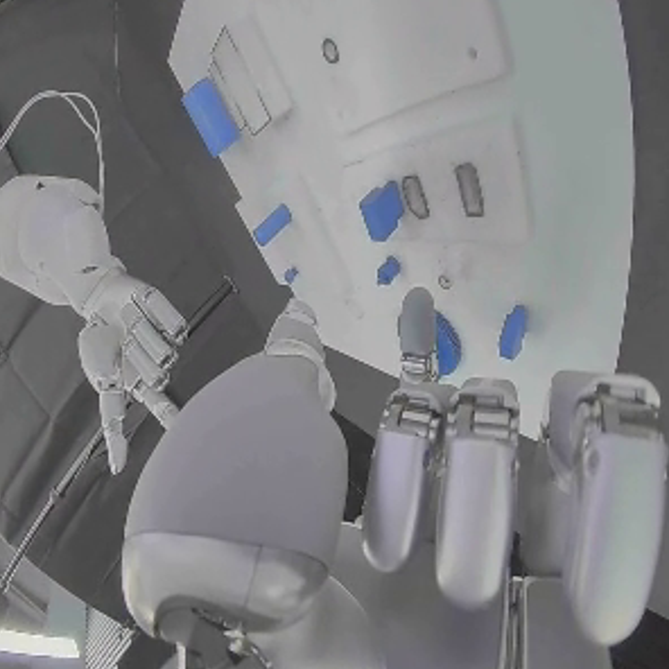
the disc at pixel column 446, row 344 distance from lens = 22 cm
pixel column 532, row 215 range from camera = 13 cm
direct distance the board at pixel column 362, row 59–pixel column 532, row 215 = 11 cm
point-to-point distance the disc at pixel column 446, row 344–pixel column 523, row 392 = 7 cm
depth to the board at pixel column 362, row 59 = 14 cm
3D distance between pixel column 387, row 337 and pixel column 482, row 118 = 21 cm
